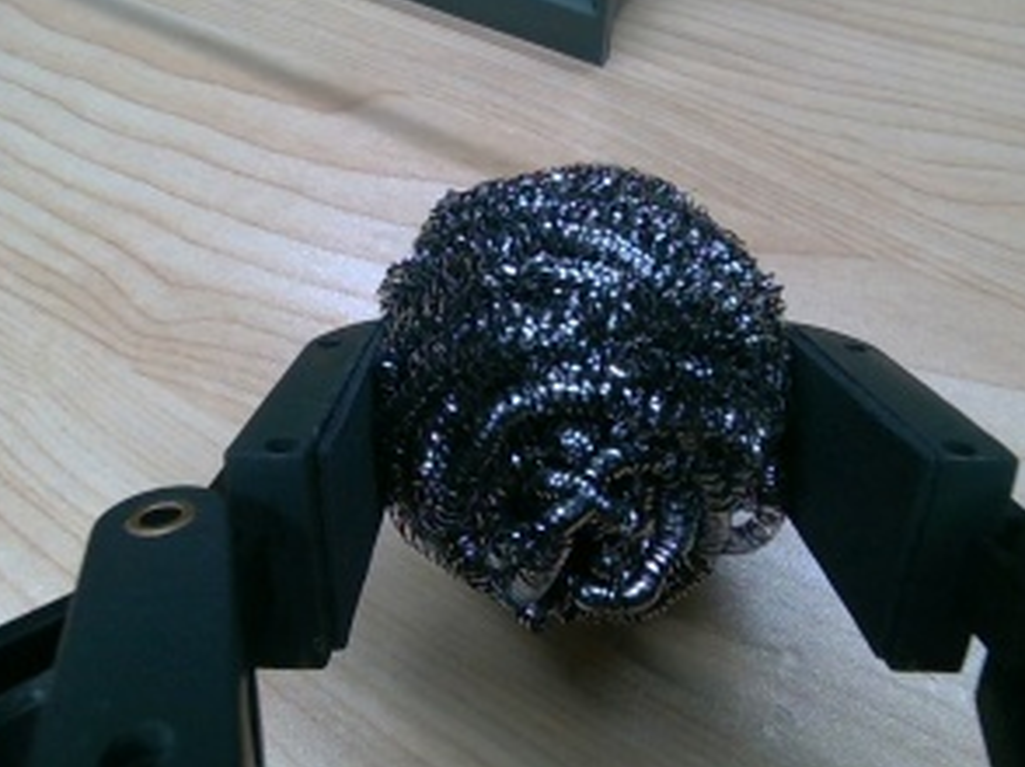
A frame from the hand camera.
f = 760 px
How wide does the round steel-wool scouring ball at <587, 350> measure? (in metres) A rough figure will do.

0.05

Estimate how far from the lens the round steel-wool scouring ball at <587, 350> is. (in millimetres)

74

